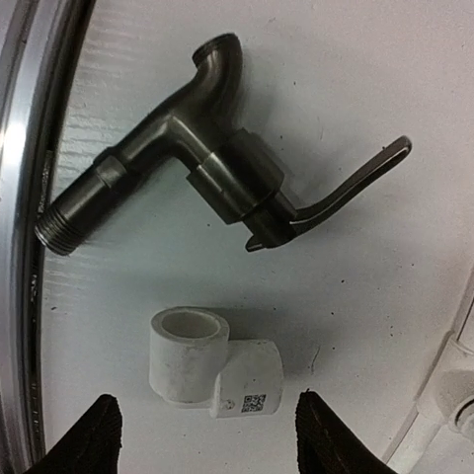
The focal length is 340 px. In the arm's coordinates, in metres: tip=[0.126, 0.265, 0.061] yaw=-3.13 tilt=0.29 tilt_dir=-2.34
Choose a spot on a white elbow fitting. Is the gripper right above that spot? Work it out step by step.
White elbow fitting: at (201, 369)
Where the gripper would land: (195, 346)
Error right in the image: about 0.002 m
Error up in the image: about -0.011 m
Image right, in the arm's axes = (cos(yaw), sin(yaw)) = (cos(-3.13), sin(-3.13)) = (-1.000, -0.012)
Image up, in the arm's axes = (-sin(yaw), cos(yaw)) = (0.012, -1.000)
Move = error right * image right + error up * image up = 0.002 * (-1.000, -0.012) + (-0.011) * (0.012, -1.000) = (-0.002, 0.011) m
Target = tip + move = (0.126, 0.265) + (-0.002, 0.011) = (0.124, 0.276) m
Distance to move = sqrt((-0.002)^2 + 0.011^2) = 0.011 m
Lined up (within 0.02 m)? 0.011 < 0.02, so yes
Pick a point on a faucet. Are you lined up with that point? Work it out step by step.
Faucet: at (237, 177)
Where the gripper would land: (195, 346)
Error right in the image: about 0.016 m
Error up in the image: about 0.064 m
Image right, in the arm's axes = (cos(yaw), sin(yaw)) = (cos(-3.13), sin(-3.13)) = (-1.000, -0.012)
Image up, in the arm's axes = (-sin(yaw), cos(yaw)) = (0.012, -1.000)
Move = error right * image right + error up * image up = 0.016 * (-1.000, -0.012) + 0.064 * (0.012, -1.000) = (-0.015, -0.064) m
Target = tip + move = (0.126, 0.265) + (-0.015, -0.064) = (0.111, 0.201) m
Distance to move = sqrt((-0.015)^2 + (-0.064)^2) = 0.066 m
Lined up (within 0.02 m)? 0.066 >= 0.02, so no
